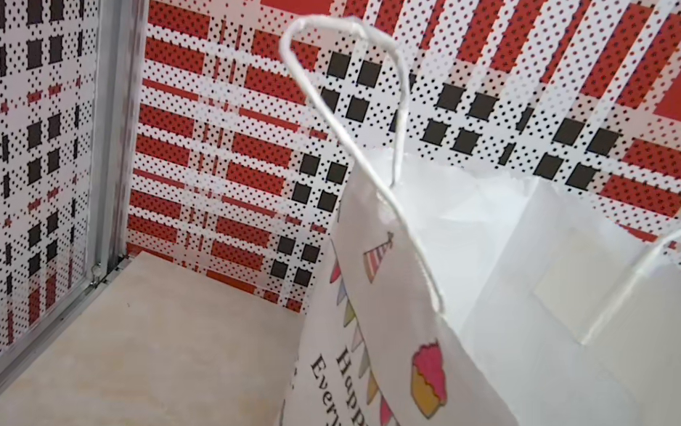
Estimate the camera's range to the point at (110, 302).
about 0.494 meters
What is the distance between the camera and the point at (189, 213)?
about 0.581 meters
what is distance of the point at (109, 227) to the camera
about 0.549 meters
